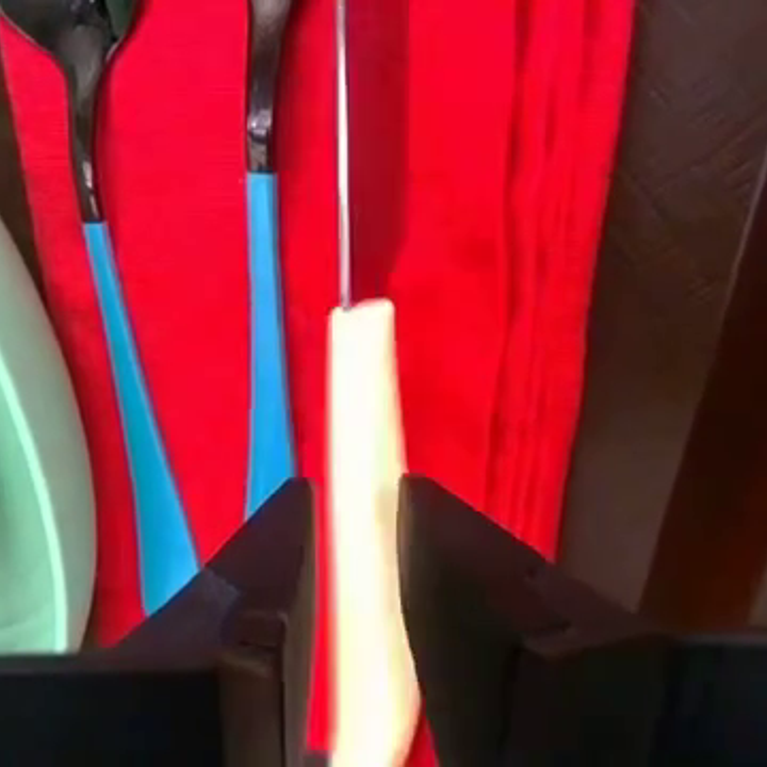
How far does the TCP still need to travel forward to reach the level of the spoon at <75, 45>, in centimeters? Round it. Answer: Measured along the approach axis, the fingertips are short of the spoon at <75, 45> by 5 centimetres.
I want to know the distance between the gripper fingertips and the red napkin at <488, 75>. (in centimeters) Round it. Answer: Measured at the fingertips, my distance to the red napkin is 7 centimetres.
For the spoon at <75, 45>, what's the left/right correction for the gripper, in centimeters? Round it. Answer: The horizontal offset in the image from the tool tip to the spoon at <75, 45> is 5 centimetres to the left.
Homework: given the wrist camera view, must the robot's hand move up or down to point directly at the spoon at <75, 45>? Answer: For pointing at the spoon at <75, 45>, the required shift in the wrist image is up.
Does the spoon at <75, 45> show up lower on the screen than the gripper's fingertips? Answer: No.
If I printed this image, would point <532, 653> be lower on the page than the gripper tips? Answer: Yes.
